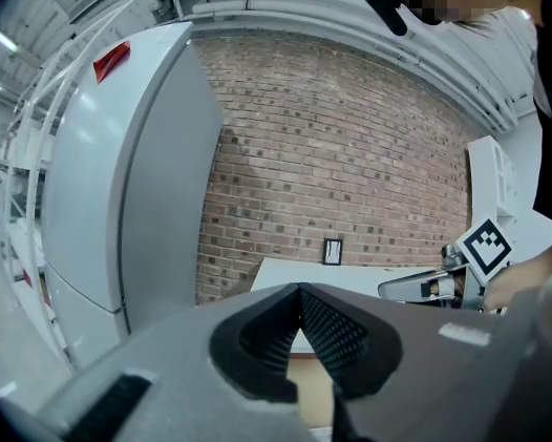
<question>Tell me: pixel <204, 182> or pixel <247, 235>, which is nearer the camera?</question>
<answer>Pixel <204, 182>.</answer>
<question>Tell me: pixel <208, 123> or pixel <291, 262>, which is nearer the camera?</question>
<answer>Pixel <208, 123>.</answer>
<question>Tell me: pixel <283, 264> or pixel <432, 282>, which is nearer the camera?</question>
<answer>Pixel <432, 282>.</answer>
<question>Pixel <239, 122>: less than 74 in from camera?</question>
<answer>Yes.</answer>
<question>how far apart pixel <239, 122> and pixel <204, 182></question>
<answer>16.9 in.</answer>
<question>Estimate how far pixel <283, 264> lies from pixel <208, 123> in the physical scene.</question>
<answer>30.5 in.</answer>
